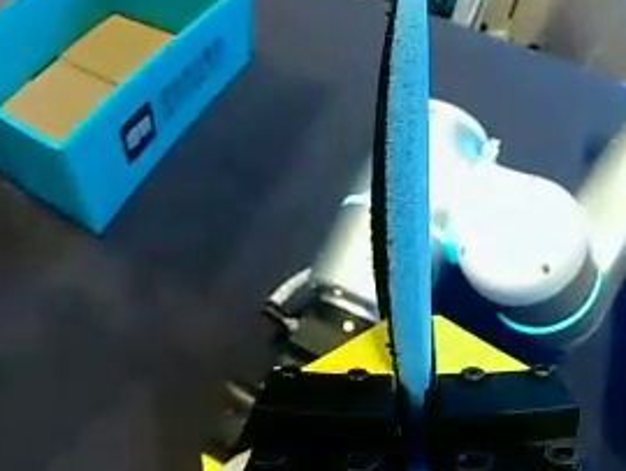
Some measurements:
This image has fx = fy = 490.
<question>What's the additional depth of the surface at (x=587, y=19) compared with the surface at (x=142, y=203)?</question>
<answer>Approximately 1179 mm</answer>
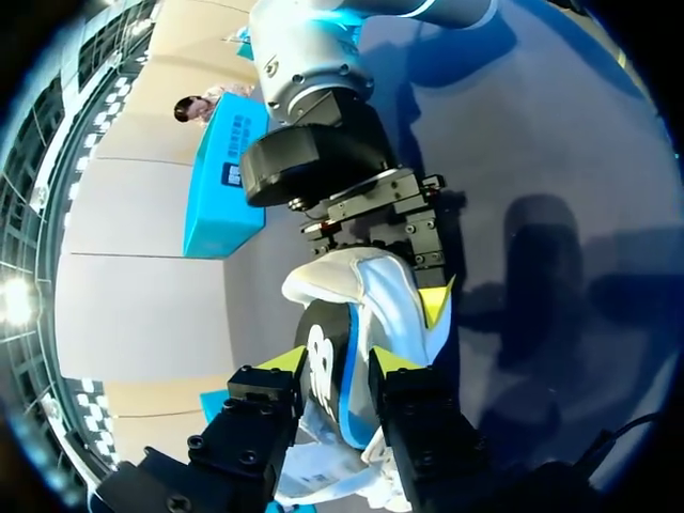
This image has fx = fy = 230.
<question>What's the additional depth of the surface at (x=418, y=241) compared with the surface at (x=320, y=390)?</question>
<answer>Approximately 24 mm</answer>
